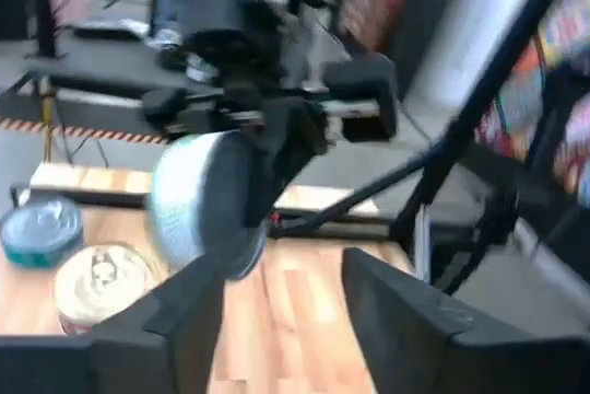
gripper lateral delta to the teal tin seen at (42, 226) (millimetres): left 248
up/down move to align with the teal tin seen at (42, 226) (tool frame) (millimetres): down 107
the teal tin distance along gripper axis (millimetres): 266
